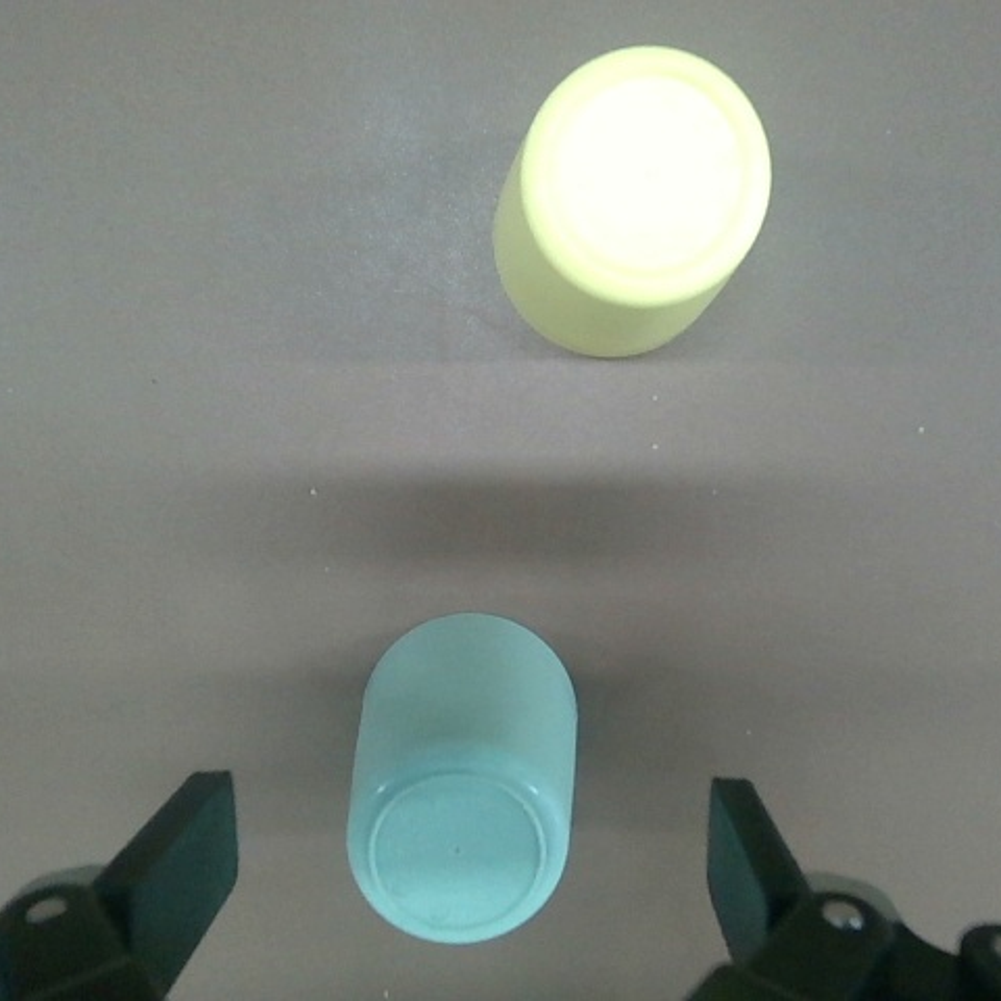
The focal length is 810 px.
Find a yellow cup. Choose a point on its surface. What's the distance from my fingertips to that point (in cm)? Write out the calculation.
Where the fingertips would meet: at (479, 797), depth ≈ 16.4 cm
Yellow cup: at (632, 209), depth ≈ 17.9 cm
Ahead = object depth - fingertip depth = 17.9 - 16.4 = 1.5 cm
Right of the fingertips ≈ 3.3 cm
Down from the fingertips ≈ -12.5 cm
Distance = √(ahead² + right² + down²) = √(1.5² + 3.3² + (-12.5)²) = 13.0 cm
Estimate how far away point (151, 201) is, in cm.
25.5
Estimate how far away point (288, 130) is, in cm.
25.2
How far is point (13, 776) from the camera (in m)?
0.284
